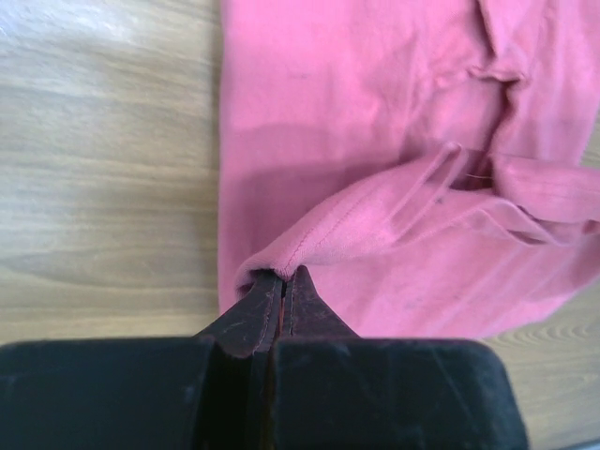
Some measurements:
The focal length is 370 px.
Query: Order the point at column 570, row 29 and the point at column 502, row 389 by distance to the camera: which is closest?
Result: the point at column 502, row 389
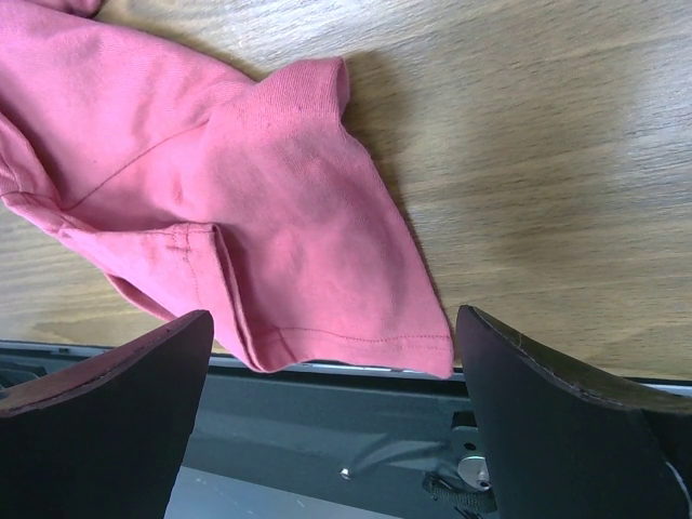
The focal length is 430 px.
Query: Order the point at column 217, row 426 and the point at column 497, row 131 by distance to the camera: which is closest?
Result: the point at column 497, row 131
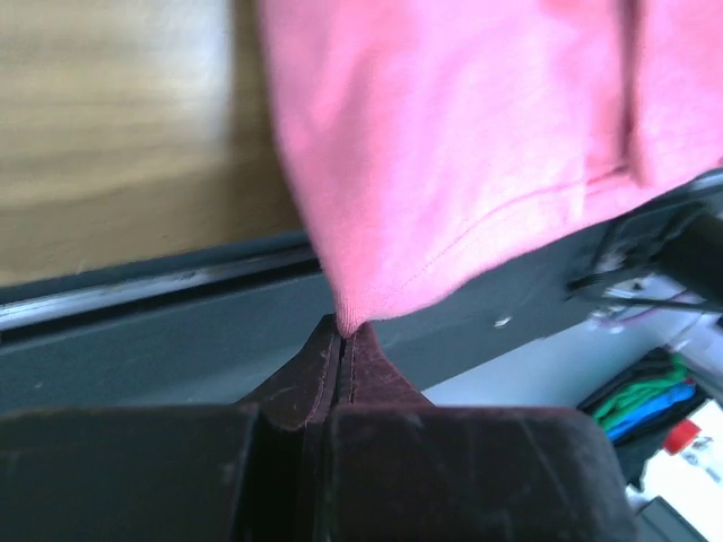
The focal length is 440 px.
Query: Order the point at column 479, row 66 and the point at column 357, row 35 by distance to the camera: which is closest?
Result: the point at column 357, row 35
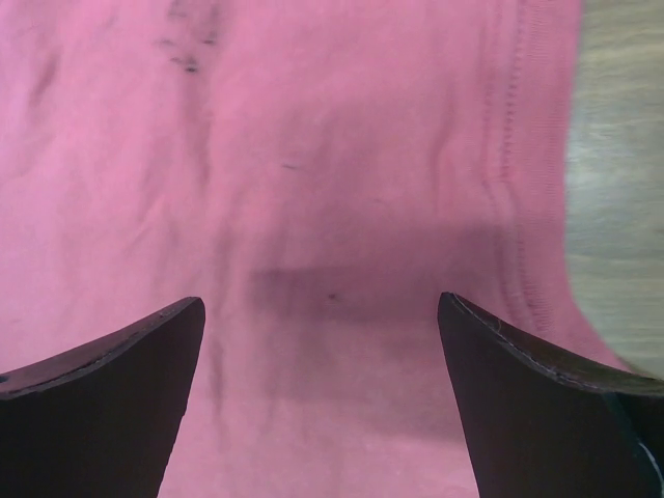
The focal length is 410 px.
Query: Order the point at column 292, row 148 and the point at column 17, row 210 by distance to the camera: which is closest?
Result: the point at column 292, row 148
